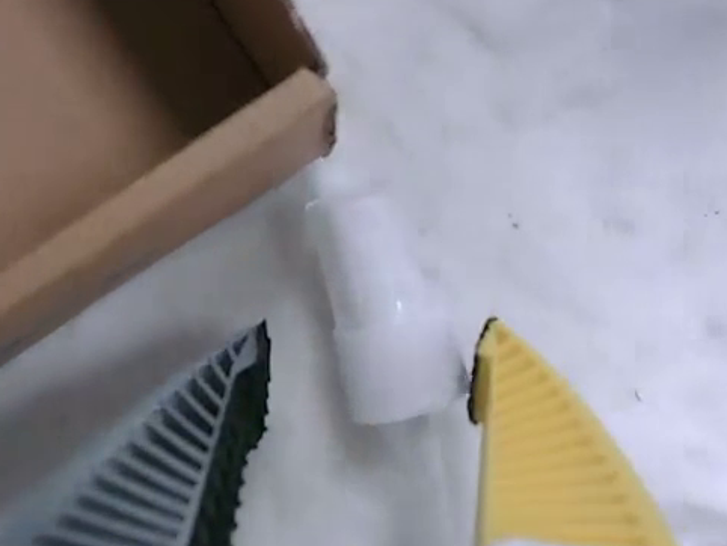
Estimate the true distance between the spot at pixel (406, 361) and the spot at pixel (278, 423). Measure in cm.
3.2 cm
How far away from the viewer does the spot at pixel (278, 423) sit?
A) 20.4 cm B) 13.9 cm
B
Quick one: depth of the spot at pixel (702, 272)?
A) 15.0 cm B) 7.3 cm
A
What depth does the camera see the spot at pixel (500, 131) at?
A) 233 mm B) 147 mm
B
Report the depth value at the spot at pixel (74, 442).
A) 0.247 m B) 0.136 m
B
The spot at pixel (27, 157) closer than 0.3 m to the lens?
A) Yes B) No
A
